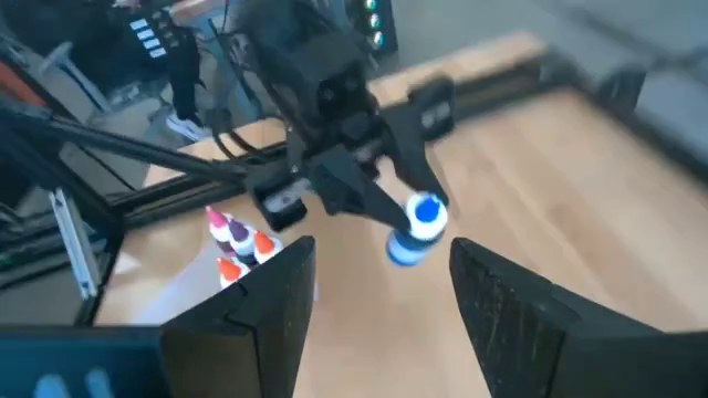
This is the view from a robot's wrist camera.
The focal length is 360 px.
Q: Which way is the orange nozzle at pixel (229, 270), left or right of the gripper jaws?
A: left
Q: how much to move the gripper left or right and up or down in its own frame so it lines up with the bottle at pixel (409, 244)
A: To line the gripper up with the bottle at pixel (409, 244) in its own frame, it should move 0.028 m to the right and 0.061 m down.
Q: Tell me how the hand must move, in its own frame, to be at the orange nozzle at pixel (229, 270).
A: Move 0.118 m to the left, 0.112 m down and 0.174 m forward.
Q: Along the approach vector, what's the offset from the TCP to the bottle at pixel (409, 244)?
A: That'd be 0.124 m.
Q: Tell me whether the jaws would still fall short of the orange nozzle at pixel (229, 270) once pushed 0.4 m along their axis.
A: no
